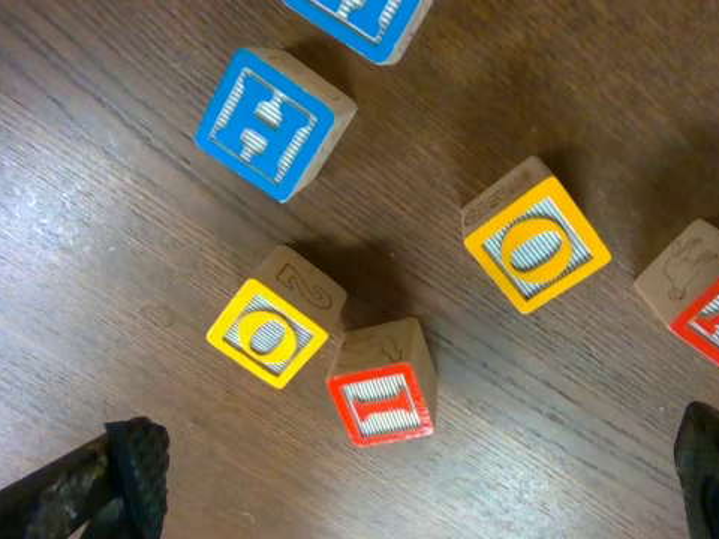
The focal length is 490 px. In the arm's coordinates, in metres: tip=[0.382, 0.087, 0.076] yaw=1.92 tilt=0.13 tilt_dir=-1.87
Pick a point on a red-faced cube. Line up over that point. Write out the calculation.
Red-faced cube: pixel (381, 381)
Going straight down, the gripper lands at: (429, 278)
Error right in the image ≈ -0.013 m
Error up in the image ≈ -0.025 m
Image right, in the arm's axes = (cos(yaw), sin(yaw)) = (cos(1.92), sin(1.92)) = (-0.342, 0.940)
Image up, in the arm's axes = (-sin(yaw), cos(yaw)) = (-0.940, -0.342)
Move = error right × image right + error up × image up = -0.013 × (-0.342, 0.940) + (-0.025) × (-0.940, -0.342) = (0.028, -0.004) m
New position = tip + move = (0.382, 0.087) + (0.028, -0.004) = (0.410, 0.083) m
Length of the move = √(0.028² + (-0.004)²) = 0.028 m
Lined up already (within 0.02 m)? 0.028 ≥ 0.02, so no
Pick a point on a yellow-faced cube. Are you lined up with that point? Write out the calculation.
Yellow-faced cube: pixel (534, 244)
Going straight down, the gripper lands at: (429, 278)
Error right in the image ≈ 0.030 m
Error up in the image ≈ 0.024 m
Image right, in the arm's axes = (cos(yaw), sin(yaw)) = (cos(1.92), sin(1.92)) = (-0.342, 0.940)
Image up, in the arm's axes = (-sin(yaw), cos(yaw)) = (-0.940, -0.342)
Move = error right × image right + error up × image up = 0.030 × (-0.342, 0.940) + 0.024 × (-0.940, -0.342) = (-0.033, 0.020) m
New position = tip + move = (0.382, 0.087) + (-0.033, 0.020) = (0.349, 0.107) m
Length of the move = √((-0.033)² + 0.020²) = 0.039 m
Lined up (within 0.02 m)? 0.039 ≥ 0.02, so no
